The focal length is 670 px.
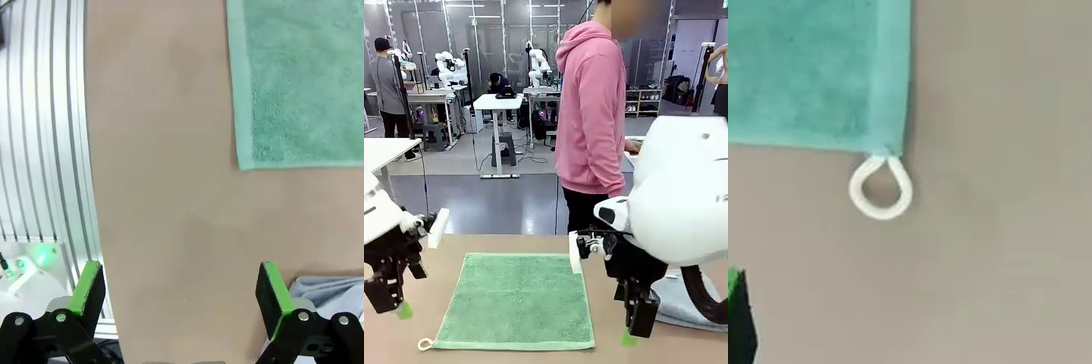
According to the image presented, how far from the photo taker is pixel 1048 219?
0.315m

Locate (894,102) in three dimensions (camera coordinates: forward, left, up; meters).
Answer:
(0.306, 0.007, 0.036)

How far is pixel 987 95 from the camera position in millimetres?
302

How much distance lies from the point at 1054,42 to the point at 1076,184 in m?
0.068

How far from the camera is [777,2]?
29.8 centimetres

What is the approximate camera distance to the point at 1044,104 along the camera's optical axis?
300 millimetres

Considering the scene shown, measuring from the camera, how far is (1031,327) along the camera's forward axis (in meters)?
0.331

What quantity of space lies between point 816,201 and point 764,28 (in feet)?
0.280

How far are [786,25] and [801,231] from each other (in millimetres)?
99

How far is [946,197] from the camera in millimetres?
316

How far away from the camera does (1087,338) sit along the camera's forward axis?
0.330 m

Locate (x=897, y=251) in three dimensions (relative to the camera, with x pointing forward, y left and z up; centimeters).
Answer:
(32.5, 0.6, -3.4)

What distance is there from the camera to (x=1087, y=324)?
1.076 feet

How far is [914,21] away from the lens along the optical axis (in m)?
0.296

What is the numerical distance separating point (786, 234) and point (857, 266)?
0.038m

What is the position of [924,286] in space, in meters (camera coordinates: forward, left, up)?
(0.329, -0.007, -0.052)

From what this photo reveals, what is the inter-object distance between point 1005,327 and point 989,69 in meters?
0.129
